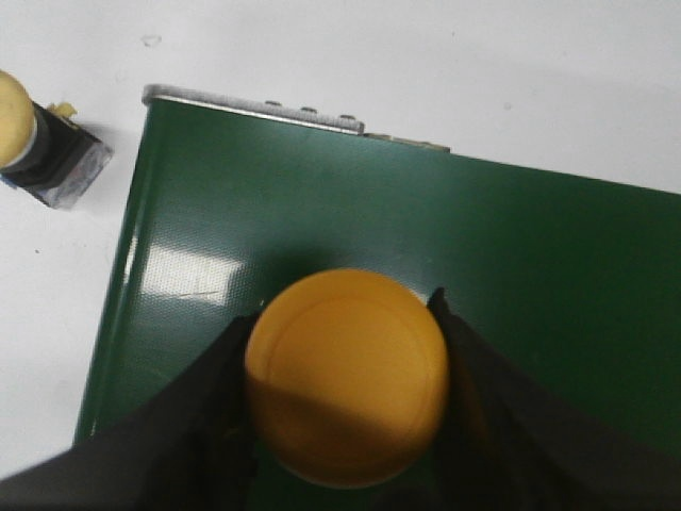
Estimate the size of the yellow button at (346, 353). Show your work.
Physical size: about 4.2 cm
Endpoints: (346, 269), (346, 487)
Size in pixels = 487 - 269 = 218 px
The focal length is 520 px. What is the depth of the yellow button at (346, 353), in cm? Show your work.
Distance from the camera = focal length * physical size / size in pixels = 520 * 4.2 / 218 = 10.0 cm
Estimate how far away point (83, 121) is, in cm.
25.2
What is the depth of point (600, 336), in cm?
18.9
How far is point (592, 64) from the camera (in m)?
0.275
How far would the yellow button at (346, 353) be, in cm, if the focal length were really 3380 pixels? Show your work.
Distance from the camera = focal length * physical size / size in pixels = 3380 * 4.2 / 218 = 65.1 cm
